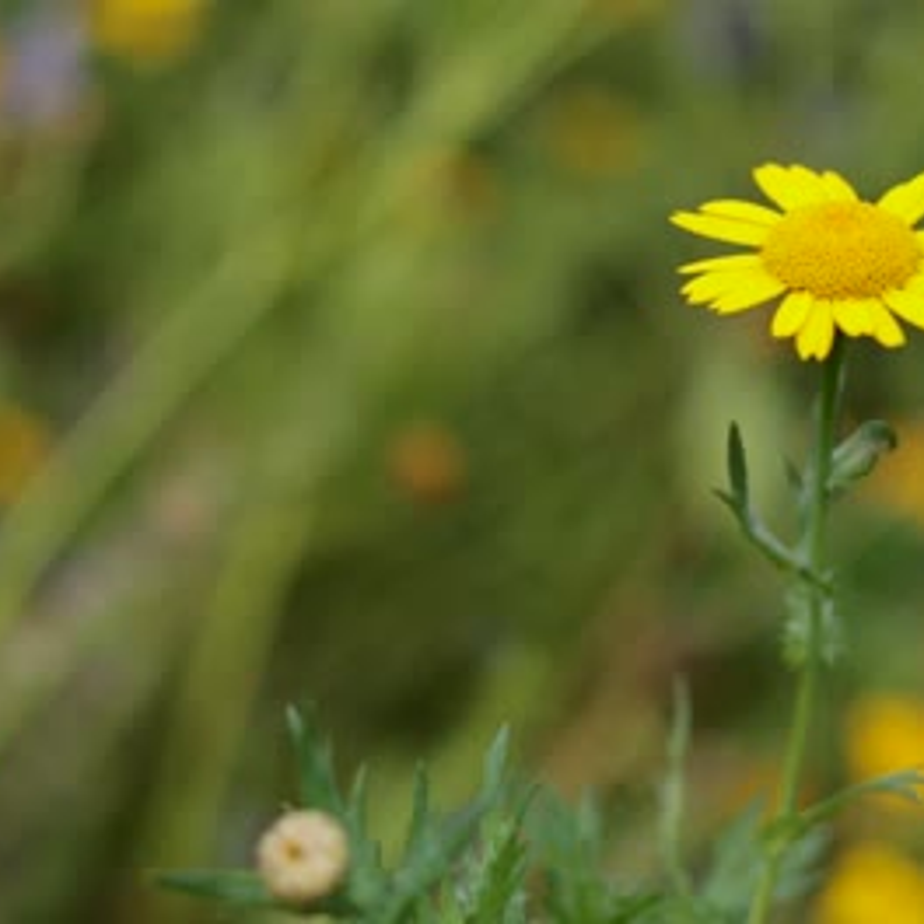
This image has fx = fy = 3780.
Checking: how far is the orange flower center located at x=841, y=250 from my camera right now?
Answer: 499 mm.
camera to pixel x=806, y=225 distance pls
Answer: 506 mm.
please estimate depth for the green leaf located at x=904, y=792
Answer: 533 mm.
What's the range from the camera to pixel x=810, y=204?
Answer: 513 mm.
